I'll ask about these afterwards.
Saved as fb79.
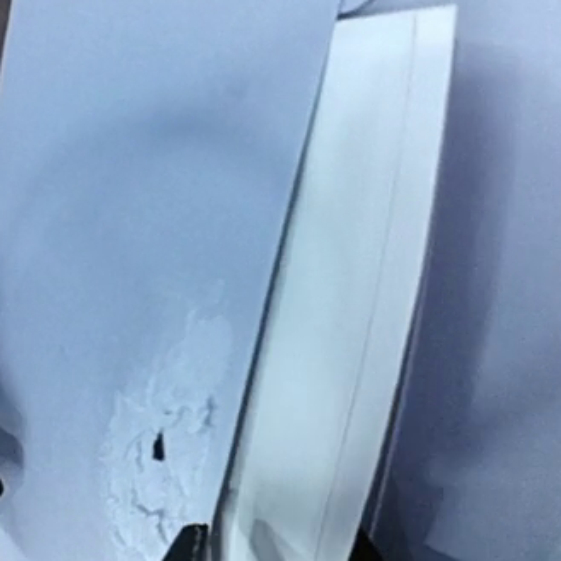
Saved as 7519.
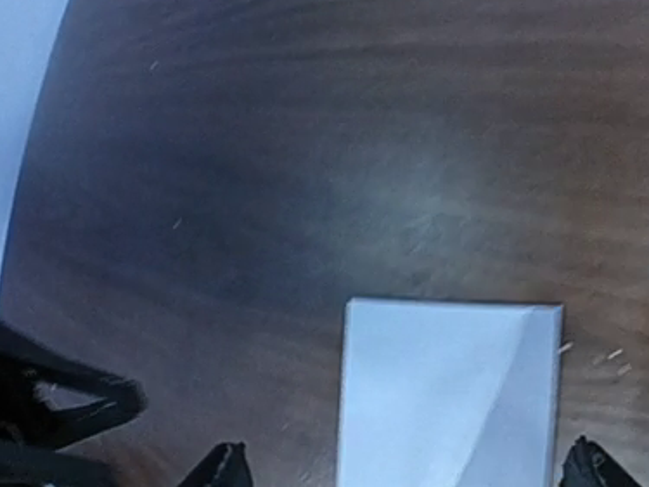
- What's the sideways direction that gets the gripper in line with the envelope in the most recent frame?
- right
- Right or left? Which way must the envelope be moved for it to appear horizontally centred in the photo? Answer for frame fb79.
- right
